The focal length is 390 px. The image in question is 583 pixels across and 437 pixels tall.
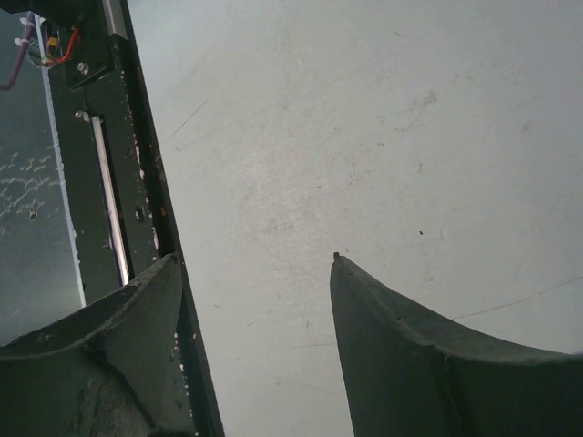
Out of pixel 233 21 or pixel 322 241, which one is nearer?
pixel 322 241

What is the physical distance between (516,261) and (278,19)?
293 millimetres

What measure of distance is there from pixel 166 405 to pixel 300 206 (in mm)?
253

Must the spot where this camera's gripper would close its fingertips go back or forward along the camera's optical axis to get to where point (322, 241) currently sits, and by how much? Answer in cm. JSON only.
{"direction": "forward", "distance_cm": 20.3}

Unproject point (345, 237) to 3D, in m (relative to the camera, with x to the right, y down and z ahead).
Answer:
(0.046, 0.016, 0.345)

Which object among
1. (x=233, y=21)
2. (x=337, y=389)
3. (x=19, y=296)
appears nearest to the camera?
(x=337, y=389)

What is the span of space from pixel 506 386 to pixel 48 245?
0.537 metres

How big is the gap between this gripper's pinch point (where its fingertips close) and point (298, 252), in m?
0.212

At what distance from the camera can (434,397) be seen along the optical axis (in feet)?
0.210

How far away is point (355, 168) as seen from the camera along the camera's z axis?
1.127 feet

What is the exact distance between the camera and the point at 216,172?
1.289 feet

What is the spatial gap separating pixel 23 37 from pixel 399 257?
551 millimetres

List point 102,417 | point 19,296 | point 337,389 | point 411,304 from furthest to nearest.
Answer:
point 19,296
point 337,389
point 411,304
point 102,417

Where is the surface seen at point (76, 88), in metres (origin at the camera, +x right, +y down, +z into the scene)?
(-0.264, -0.160, 0.461)

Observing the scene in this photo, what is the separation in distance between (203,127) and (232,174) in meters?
0.061

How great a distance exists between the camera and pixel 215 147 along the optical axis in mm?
394

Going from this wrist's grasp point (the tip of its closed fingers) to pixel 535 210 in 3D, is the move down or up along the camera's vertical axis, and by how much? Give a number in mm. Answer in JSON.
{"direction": "up", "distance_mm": 23}

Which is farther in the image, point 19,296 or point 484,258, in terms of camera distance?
point 19,296

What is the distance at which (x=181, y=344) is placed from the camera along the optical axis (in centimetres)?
39.9

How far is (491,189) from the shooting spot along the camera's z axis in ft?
1.007

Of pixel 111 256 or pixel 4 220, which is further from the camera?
pixel 4 220

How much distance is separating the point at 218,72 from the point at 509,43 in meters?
0.255

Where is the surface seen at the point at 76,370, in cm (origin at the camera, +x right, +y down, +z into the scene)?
(-3.4, 2.4, 5.9)

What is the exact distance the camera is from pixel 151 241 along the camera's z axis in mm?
417

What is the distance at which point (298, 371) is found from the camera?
1.169ft

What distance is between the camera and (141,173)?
0.425m

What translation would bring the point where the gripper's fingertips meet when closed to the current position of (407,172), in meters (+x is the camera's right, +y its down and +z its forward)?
(0.108, -0.054, 0.180)
